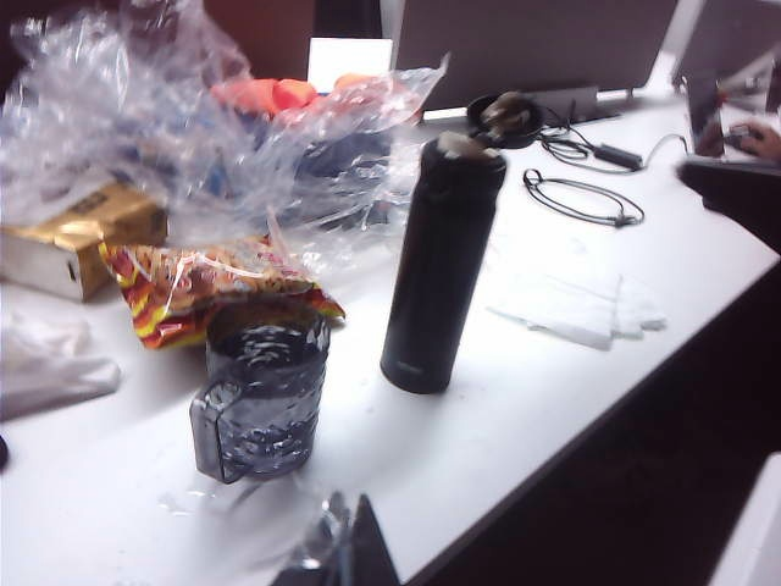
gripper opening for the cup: 7.2 centimeters
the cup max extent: 11.7 centimeters
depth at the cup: 33.5 centimeters
